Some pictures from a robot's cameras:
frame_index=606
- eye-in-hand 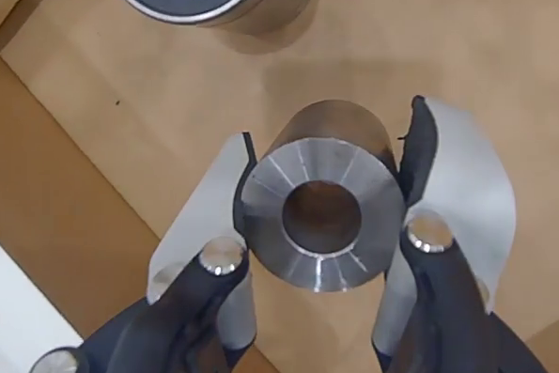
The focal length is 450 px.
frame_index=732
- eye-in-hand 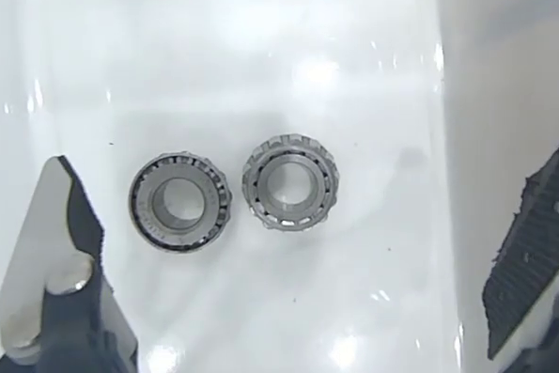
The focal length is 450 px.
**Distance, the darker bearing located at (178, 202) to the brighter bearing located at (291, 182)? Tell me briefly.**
Straight-line distance, the darker bearing located at (178, 202) to the brighter bearing located at (291, 182): 1.8 in.

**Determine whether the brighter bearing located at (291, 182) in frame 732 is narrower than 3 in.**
yes

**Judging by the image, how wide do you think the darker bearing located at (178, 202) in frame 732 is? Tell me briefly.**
The true width of the darker bearing located at (178, 202) in frame 732 is 1.5 in.

